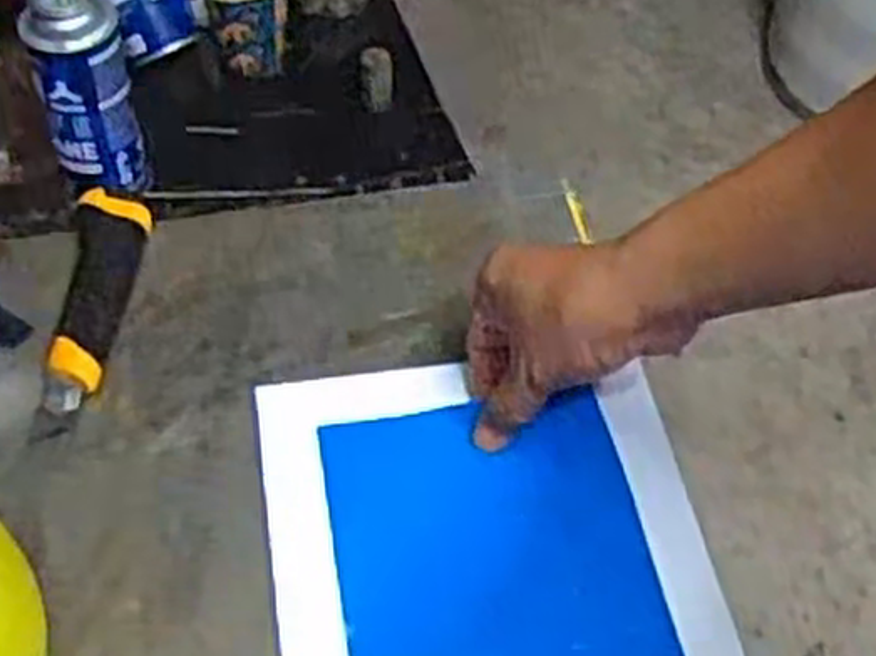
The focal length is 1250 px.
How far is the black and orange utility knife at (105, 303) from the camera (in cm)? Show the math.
Opposite edges: (119, 193), (63, 420)
Real size across the line of sight ~ 12.6 cm
Apparent size = sqrt((119 - 63)**2 + (420 - 193)**2) = 234 px
Depth = focal length * real size / apparent size = 1250 * 12.6 / 234 = 67.3 cm
